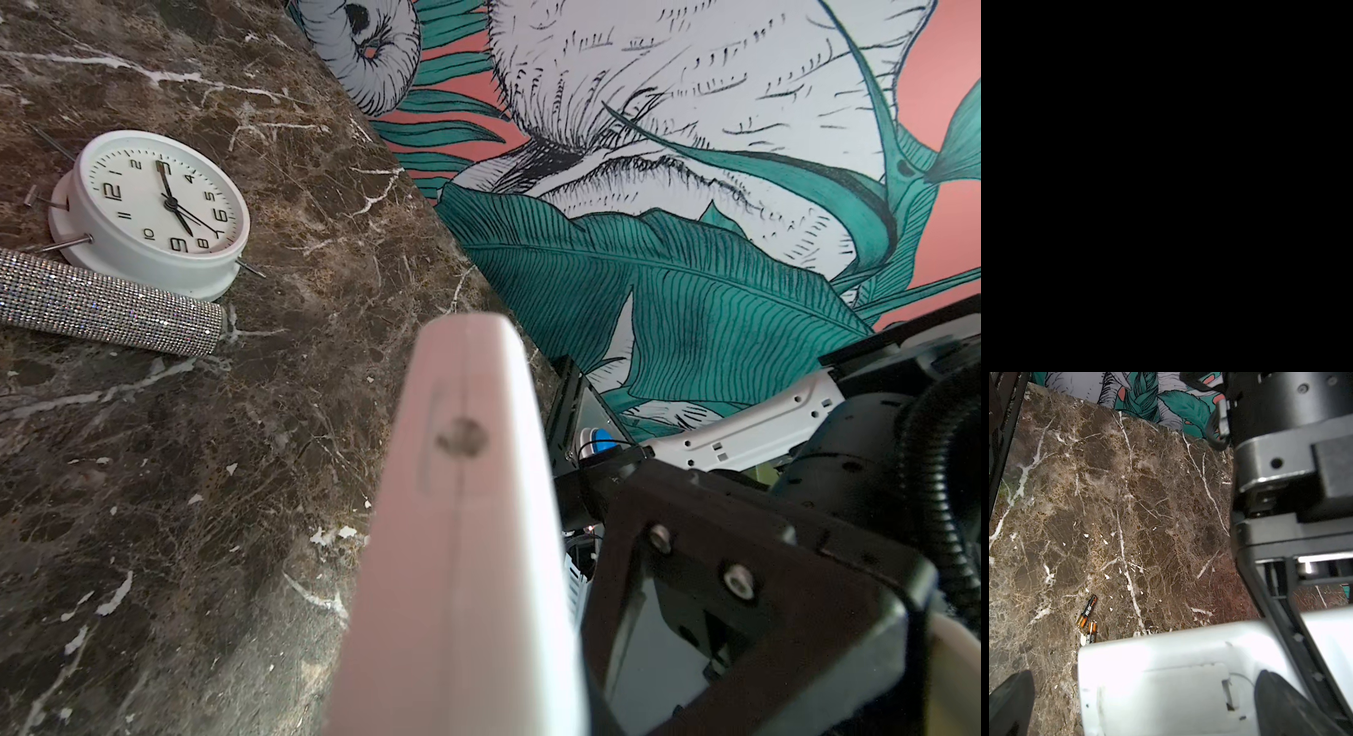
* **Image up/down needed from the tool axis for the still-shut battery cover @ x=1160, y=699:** down
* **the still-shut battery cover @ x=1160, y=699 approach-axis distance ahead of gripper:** 6 millimetres
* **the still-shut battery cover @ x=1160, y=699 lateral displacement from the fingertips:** 9 millimetres to the right
